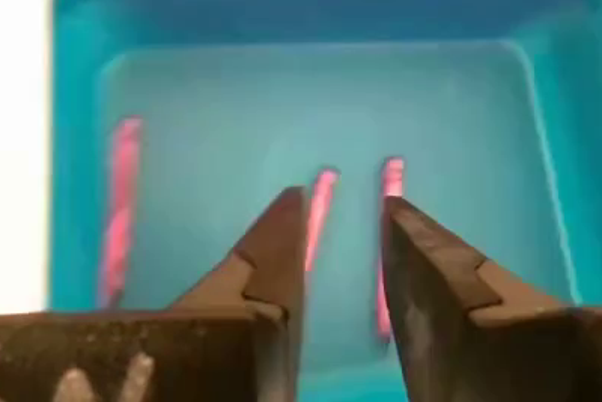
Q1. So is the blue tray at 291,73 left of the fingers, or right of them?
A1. Left.

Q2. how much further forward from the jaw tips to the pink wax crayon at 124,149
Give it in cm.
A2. 13.2 centimetres.

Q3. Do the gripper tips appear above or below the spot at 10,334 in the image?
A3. Above.

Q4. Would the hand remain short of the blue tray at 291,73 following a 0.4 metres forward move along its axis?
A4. No.

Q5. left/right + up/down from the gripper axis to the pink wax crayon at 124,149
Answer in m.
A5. Left by 0.099 metres, down by 0.038 metres.

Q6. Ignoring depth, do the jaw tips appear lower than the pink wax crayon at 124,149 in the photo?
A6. Yes.

